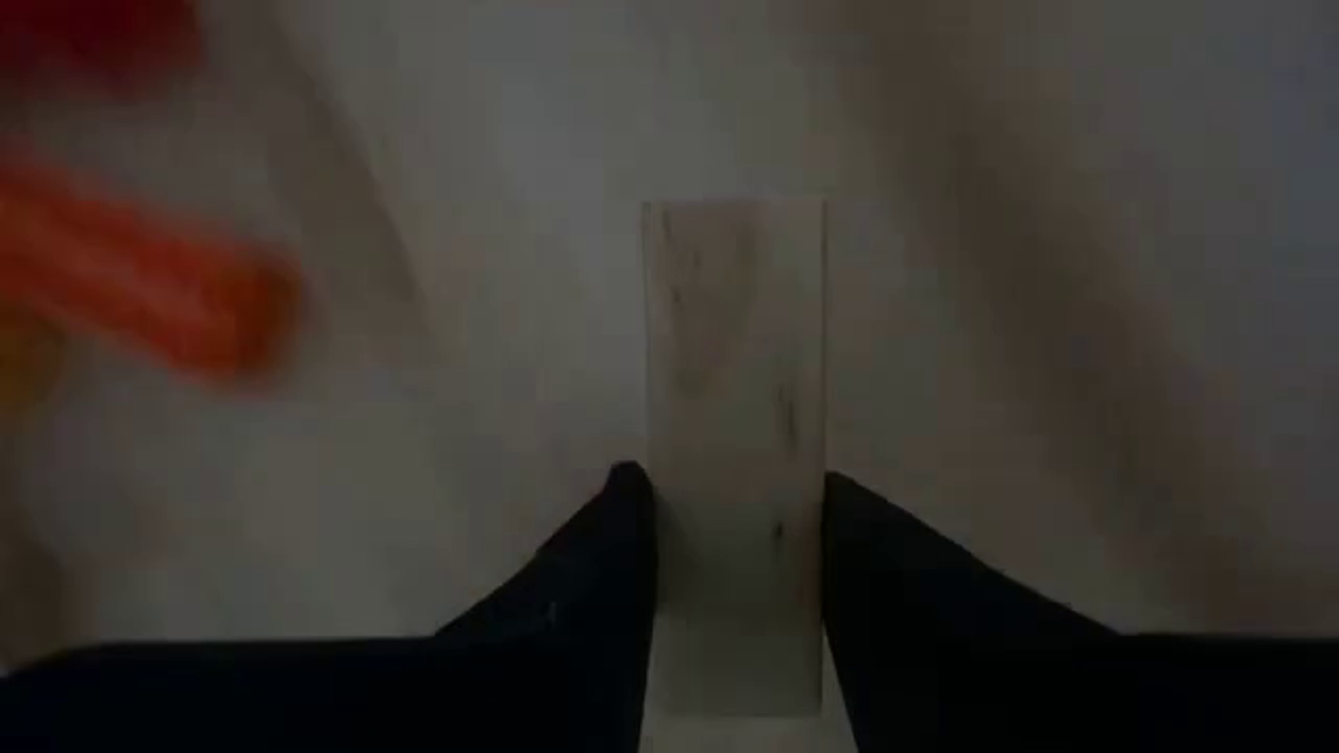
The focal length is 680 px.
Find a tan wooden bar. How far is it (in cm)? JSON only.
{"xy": [731, 398], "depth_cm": 9.4}
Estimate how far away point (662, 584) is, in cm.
9.7
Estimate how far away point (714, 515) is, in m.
0.096
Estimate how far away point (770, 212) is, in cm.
9.2
